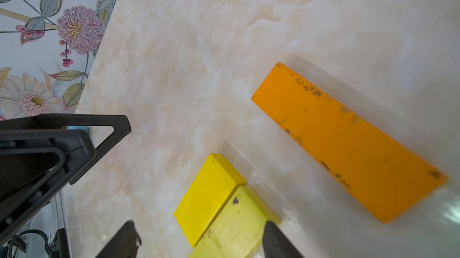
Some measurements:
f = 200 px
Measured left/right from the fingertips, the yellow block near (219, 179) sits 0.4 inches right.
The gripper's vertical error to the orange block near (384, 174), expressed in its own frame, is 1.3 inches up.
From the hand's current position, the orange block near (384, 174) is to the right.
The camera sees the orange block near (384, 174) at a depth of 3.3 inches.
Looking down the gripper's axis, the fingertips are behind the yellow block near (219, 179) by 1.8 inches.
